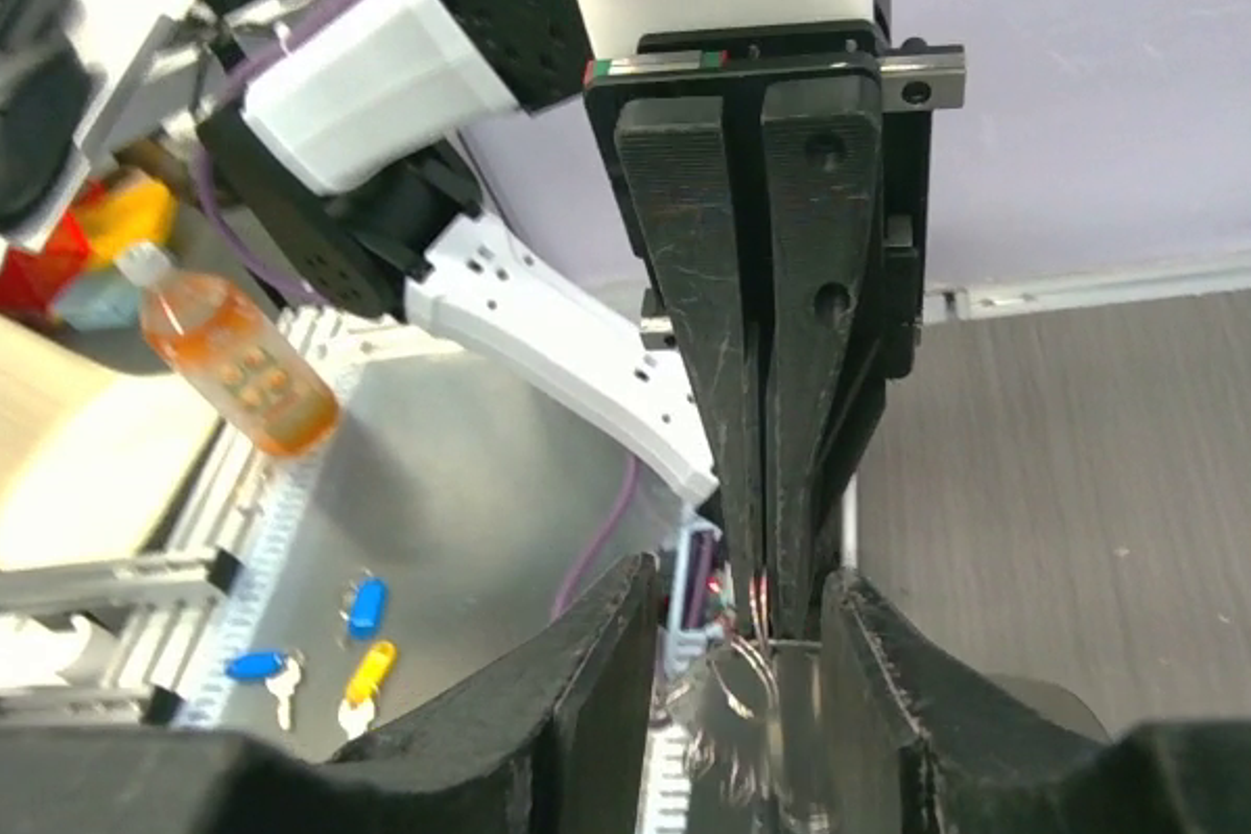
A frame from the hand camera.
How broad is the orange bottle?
75 millimeters.

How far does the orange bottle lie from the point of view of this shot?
701 millimeters.

